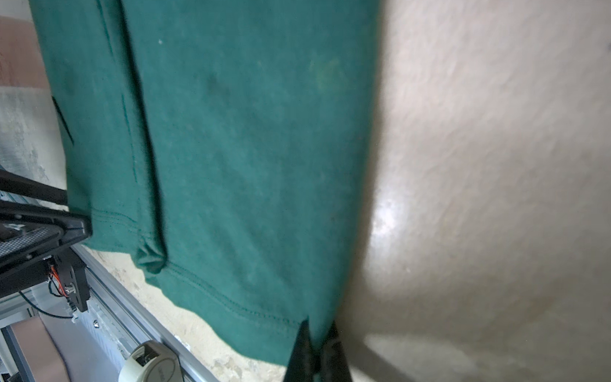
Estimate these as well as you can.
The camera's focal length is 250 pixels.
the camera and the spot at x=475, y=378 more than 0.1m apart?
no

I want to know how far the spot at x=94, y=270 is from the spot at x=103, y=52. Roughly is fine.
~0.23m

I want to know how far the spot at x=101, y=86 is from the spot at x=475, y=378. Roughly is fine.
~0.20m

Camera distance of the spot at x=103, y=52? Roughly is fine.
~0.13m

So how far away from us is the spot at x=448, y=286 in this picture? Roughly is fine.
~0.07m

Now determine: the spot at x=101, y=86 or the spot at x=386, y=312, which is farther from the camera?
the spot at x=101, y=86

